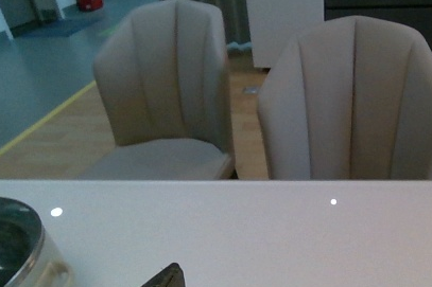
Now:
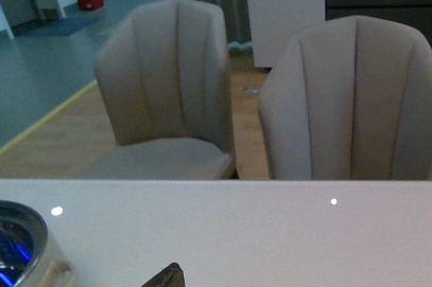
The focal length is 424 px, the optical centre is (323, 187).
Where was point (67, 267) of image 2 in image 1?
[64, 268]
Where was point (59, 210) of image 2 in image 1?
[58, 211]
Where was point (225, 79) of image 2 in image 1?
[224, 80]
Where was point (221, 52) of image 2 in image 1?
[220, 53]
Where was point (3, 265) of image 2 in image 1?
[0, 266]
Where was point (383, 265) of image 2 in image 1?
[382, 264]
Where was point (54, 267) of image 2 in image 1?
[51, 268]
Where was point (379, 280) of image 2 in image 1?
[378, 279]
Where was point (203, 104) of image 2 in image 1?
[202, 104]
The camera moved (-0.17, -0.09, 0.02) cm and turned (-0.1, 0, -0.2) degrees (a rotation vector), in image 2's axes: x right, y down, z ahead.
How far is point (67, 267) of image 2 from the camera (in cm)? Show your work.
In image 1: (64, 268)
Lens distortion: small
Without the rotation = (64, 268) rotated by (0.1, 0, 0.2) degrees = (64, 266)
Shift in x = 64 − 67 = -3 px, too small to triangulate
Estimated depth ≈ 40.6 cm
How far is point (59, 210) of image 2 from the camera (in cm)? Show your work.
In image 1: (58, 211)
Lens distortion: small
Without the rotation = (58, 211) rotated by (0.1, 0, 0.2) degrees = (58, 209)
Shift in x = 58 − 59 = -1 px, too small to triangulate
Estimated depth ≈ 71.1 cm
